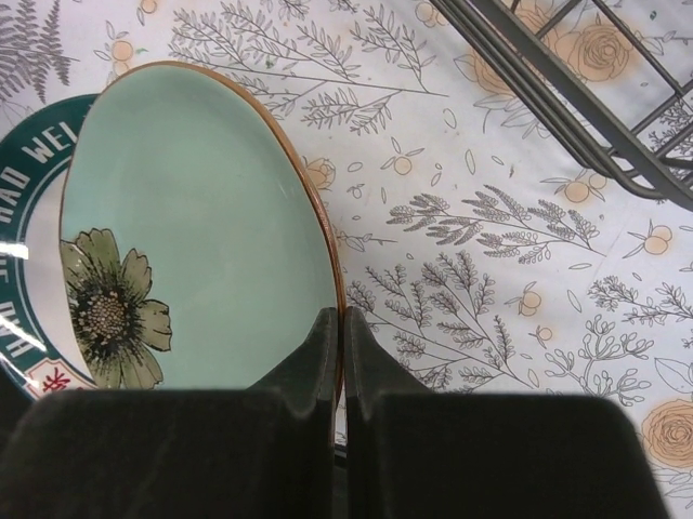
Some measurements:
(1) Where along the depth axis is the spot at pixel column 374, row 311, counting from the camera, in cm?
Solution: 24.1
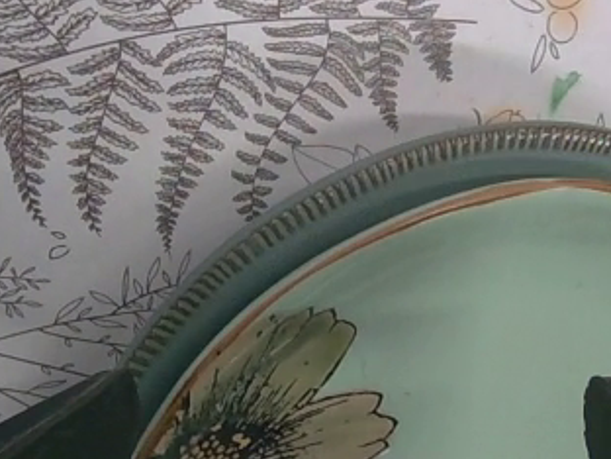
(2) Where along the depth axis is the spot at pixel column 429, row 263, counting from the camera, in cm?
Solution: 17.1
